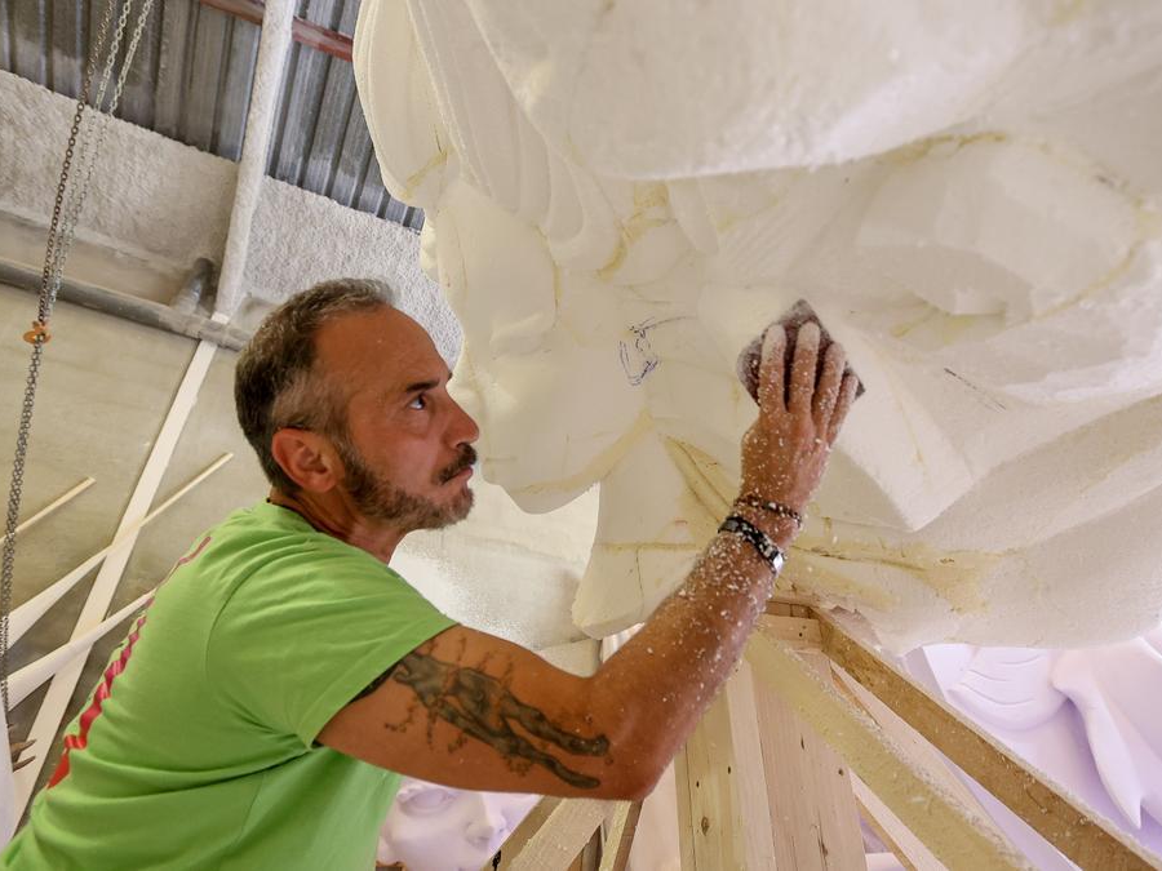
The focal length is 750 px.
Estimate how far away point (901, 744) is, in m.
1.292
